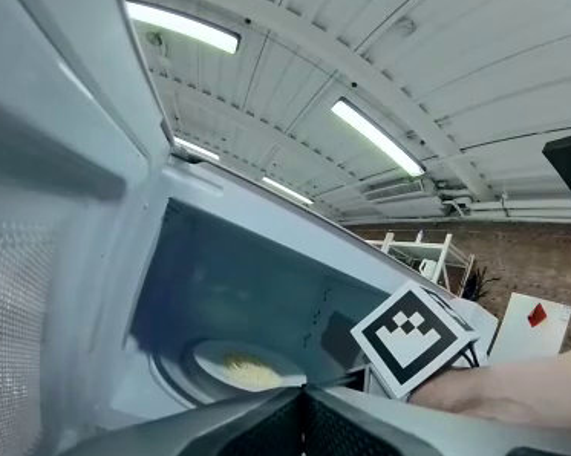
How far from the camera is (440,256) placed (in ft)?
8.116

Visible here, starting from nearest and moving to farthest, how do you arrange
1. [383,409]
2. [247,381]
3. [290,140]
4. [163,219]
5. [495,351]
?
[383,409], [163,219], [247,381], [495,351], [290,140]

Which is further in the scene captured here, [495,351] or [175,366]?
[495,351]

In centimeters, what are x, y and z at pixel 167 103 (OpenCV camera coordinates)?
(-205.4, -226.5, 378.7)

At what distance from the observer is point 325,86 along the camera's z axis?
2474 mm

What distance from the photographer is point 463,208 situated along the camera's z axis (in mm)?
2727

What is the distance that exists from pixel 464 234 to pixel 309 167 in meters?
2.776

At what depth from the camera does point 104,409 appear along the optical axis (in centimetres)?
12.4

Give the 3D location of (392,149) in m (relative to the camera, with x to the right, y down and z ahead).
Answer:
(1.121, -0.875, 2.344)

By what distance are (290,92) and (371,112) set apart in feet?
3.324

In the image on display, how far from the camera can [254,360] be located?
0.922ft

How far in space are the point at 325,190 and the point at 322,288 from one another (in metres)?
4.365

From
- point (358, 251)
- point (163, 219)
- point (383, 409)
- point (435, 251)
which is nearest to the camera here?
point (383, 409)

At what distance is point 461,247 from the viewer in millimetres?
2752

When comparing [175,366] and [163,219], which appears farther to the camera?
[175,366]

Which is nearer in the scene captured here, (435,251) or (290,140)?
(435,251)

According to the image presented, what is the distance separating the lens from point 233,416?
63 mm

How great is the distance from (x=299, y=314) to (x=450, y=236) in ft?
8.670

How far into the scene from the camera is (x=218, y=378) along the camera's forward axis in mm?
216

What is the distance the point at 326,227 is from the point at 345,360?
23.6 centimetres

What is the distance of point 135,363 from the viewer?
7.70 inches

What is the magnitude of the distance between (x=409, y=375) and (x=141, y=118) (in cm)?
19.2

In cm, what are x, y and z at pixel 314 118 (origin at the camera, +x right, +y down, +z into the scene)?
(38.1, -150.9, 311.7)
